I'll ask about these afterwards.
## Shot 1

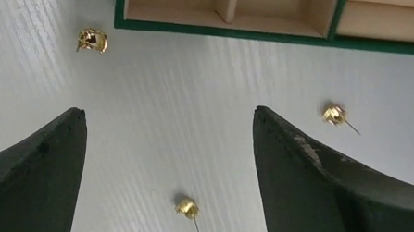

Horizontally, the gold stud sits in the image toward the left.
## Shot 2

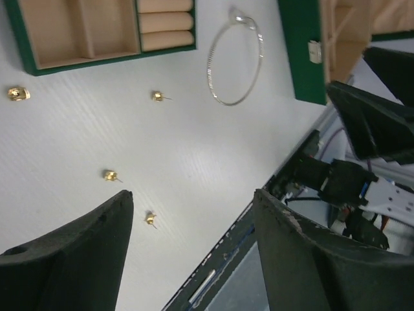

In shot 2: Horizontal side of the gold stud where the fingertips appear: right
